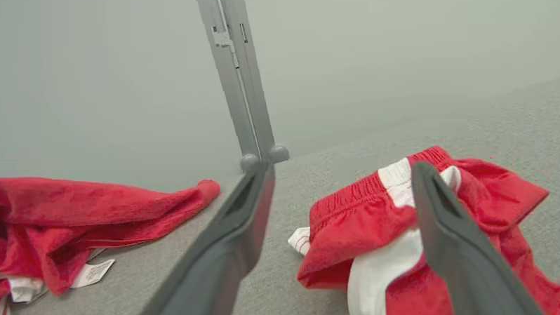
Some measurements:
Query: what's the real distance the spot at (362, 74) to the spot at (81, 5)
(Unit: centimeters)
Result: About 52.1 centimeters
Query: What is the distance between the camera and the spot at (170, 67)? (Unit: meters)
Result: About 0.645 meters
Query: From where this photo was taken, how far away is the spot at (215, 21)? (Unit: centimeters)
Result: About 63.0 centimeters
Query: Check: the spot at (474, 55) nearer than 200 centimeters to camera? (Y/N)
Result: Y
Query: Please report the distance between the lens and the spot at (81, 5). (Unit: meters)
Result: About 0.574 meters
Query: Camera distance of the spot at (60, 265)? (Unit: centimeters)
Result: About 33.1 centimeters
